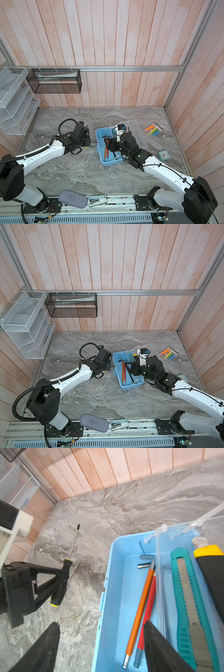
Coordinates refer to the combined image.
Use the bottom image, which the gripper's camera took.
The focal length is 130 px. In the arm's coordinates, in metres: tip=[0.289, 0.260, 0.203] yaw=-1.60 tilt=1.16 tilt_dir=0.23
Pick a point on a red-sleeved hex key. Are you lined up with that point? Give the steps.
Red-sleeved hex key: pixel (148, 602)
Spot straight below the gripper: (150, 642)
Gap right in the picture ≈ 0.015 m
Gap up in the picture ≈ 0.060 m
Picture right, in the arm's axes = (cos(yaw), sin(yaw)) = (cos(-1.60), sin(-1.60)) = (-0.029, -1.000)
Picture up, in the arm's axes = (-sin(yaw), cos(yaw)) = (1.000, -0.029)
Move = gap right * picture right + gap up * picture up = 0.015 * (-0.029, -1.000) + 0.060 * (1.000, -0.029) = (0.060, -0.017) m
Target = tip + move = (0.289, 0.260) + (0.060, -0.017) = (0.349, 0.243) m
Distance to move = sqrt(0.060^2 + (-0.017)^2) = 0.062 m
Lined up (within 0.02 m)? 0.062 >= 0.02, so no
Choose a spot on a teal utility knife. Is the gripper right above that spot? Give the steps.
Teal utility knife: pixel (185, 602)
Spot straight below the gripper: (150, 642)
Gap right in the picture ≈ 0.069 m
Gap up in the picture ≈ 0.035 m
Picture right, in the arm's axes = (cos(yaw), sin(yaw)) = (cos(-1.60), sin(-1.60)) = (-0.029, -1.000)
Picture up, in the arm's axes = (-sin(yaw), cos(yaw)) = (1.000, -0.029)
Move = gap right * picture right + gap up * picture up = 0.069 * (-0.029, -1.000) + 0.035 * (1.000, -0.029) = (0.033, -0.070) m
Target = tip + move = (0.289, 0.260) + (0.033, -0.070) = (0.322, 0.190) m
Distance to move = sqrt(0.033^2 + (-0.070)^2) = 0.077 m
Lined up (within 0.02 m)? 0.077 >= 0.02, so no
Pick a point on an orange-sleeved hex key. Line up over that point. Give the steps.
Orange-sleeved hex key: pixel (139, 608)
Spot straight below the gripper: (150, 642)
Gap right in the picture ≈ -0.005 m
Gap up in the picture ≈ 0.053 m
Picture right, in the arm's axes = (cos(yaw), sin(yaw)) = (cos(-1.60), sin(-1.60)) = (-0.029, -1.000)
Picture up, in the arm's axes = (-sin(yaw), cos(yaw)) = (1.000, -0.029)
Move = gap right * picture right + gap up * picture up = -0.005 * (-0.029, -1.000) + 0.053 * (1.000, -0.029) = (0.053, 0.003) m
Target = tip + move = (0.289, 0.260) + (0.053, 0.003) = (0.342, 0.263) m
Distance to move = sqrt(0.053^2 + 0.003^2) = 0.053 m
Lined up already (within 0.02 m)? 0.053 >= 0.02, so no
